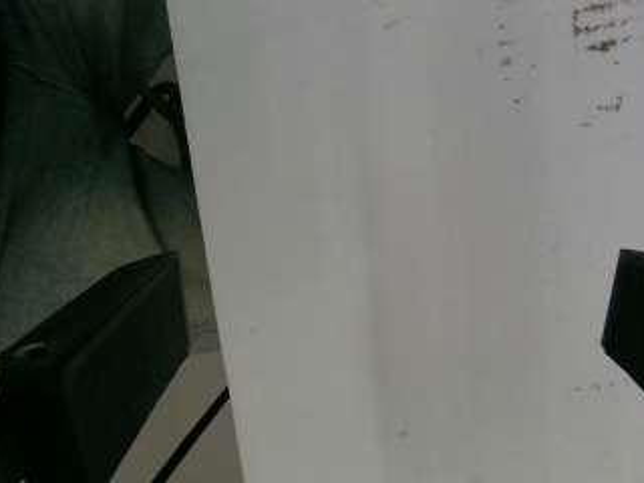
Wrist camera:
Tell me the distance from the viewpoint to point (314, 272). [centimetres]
25.5
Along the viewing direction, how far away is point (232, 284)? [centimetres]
26.0
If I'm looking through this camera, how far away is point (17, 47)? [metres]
0.362
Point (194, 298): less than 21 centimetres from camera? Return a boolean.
False
